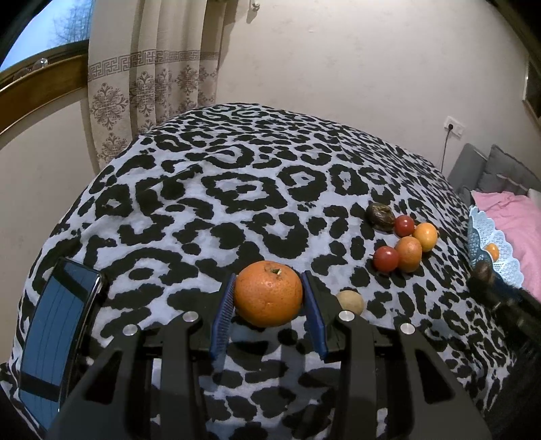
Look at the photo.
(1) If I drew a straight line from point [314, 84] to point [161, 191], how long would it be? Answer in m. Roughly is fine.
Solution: About 1.12 m
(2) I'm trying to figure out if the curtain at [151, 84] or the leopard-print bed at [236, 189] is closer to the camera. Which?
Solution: The leopard-print bed
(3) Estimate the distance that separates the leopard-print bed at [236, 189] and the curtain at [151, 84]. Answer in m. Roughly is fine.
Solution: About 0.52 m
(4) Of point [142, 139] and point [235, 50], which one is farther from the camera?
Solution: Point [235, 50]
